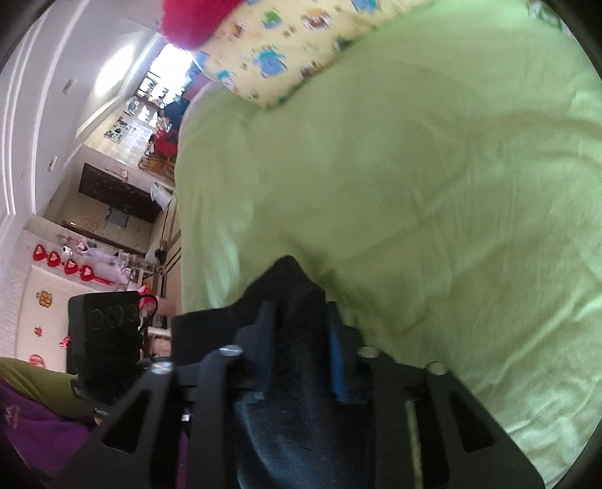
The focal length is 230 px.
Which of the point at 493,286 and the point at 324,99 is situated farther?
the point at 324,99

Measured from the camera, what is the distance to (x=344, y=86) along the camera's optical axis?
0.608ft

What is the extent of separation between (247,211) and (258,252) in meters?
0.054

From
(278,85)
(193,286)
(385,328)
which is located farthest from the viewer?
(193,286)

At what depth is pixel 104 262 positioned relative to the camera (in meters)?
2.037

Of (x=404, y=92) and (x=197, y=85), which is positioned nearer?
(x=404, y=92)

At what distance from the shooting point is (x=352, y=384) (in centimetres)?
6.7

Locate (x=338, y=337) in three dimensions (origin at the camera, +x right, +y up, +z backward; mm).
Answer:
(16, -37, -89)

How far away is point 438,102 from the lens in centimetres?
11.4

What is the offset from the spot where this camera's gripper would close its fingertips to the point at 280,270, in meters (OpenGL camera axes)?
(-0.013, 0.023, -0.016)

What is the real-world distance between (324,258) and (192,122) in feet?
1.373

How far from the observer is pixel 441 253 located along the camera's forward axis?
9.9cm

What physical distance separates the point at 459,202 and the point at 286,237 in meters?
0.123

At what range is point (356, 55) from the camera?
185 mm

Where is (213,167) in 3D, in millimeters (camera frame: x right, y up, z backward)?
(-126, 117, -307)

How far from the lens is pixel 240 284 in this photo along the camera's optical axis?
200 millimetres

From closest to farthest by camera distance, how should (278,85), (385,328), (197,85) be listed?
(385,328) < (278,85) < (197,85)

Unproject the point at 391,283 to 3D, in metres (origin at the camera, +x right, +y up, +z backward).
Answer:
(0.049, -0.018, -0.114)

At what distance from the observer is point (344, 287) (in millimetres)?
132

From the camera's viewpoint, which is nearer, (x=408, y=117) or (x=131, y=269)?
(x=408, y=117)

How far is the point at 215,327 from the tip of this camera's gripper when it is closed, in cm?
6.6

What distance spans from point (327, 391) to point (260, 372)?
0.038 m

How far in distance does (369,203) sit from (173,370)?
0.443 feet

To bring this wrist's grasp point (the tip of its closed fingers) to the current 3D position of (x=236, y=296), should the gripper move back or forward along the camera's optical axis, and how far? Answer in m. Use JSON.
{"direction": "forward", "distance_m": 0.070}

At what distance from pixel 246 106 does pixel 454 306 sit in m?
0.356

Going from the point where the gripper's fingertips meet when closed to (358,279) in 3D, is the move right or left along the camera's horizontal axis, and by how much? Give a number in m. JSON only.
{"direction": "right", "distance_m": 0.032}

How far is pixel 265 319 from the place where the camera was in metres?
0.102
